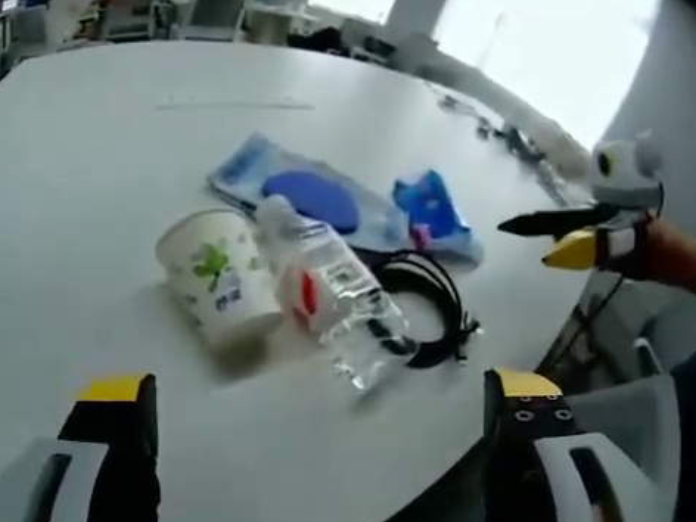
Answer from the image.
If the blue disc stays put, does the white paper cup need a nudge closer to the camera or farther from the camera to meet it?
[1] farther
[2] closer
1
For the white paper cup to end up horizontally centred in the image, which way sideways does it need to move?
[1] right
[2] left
1
